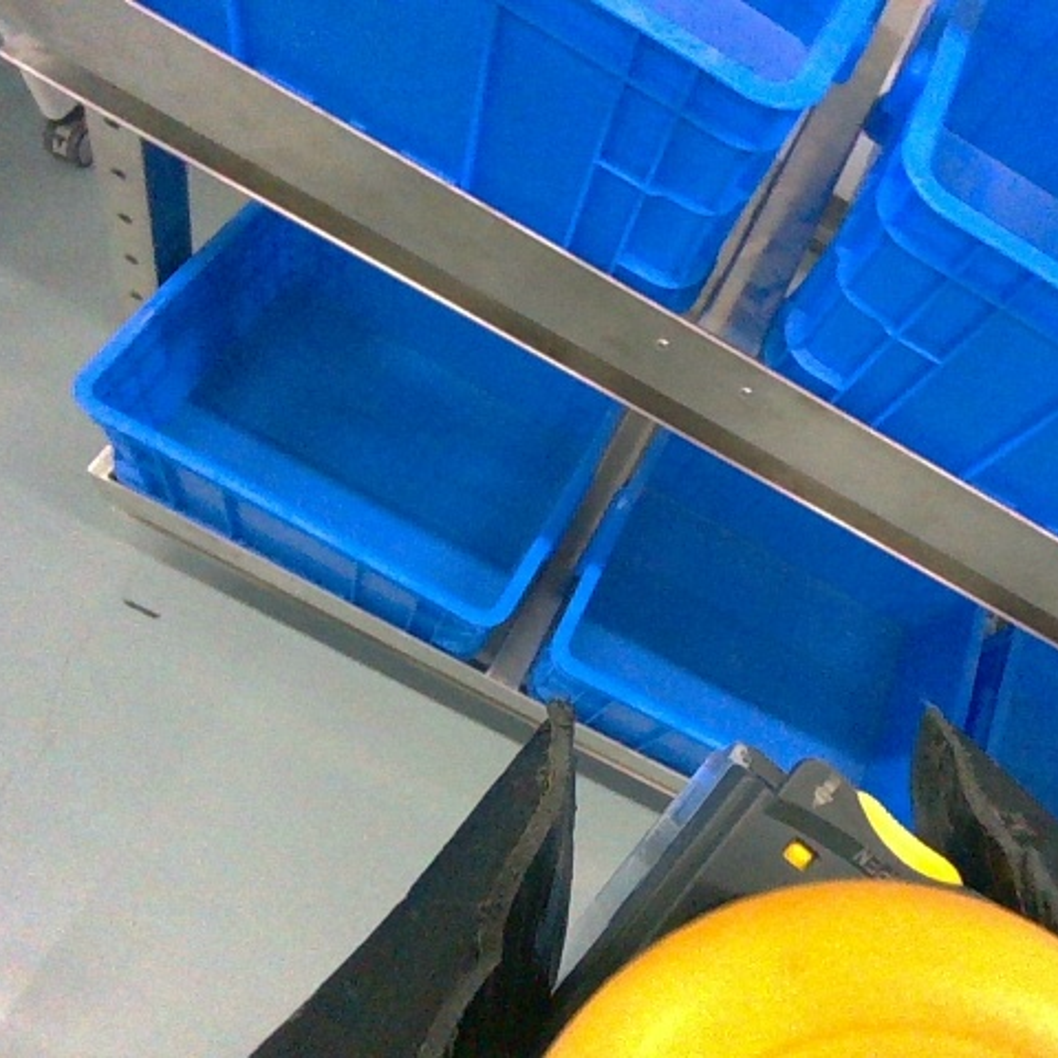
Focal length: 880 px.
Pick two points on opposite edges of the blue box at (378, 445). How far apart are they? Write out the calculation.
Actual size ~ 42.1 cm
Edge pixels: (138, 315), (554, 541)
Apparent size = sqrt((554 - 138)**2 + (541 - 315)**2) = 473 px
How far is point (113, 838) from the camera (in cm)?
93.1
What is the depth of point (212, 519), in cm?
86.5
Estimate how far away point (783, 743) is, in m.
1.004
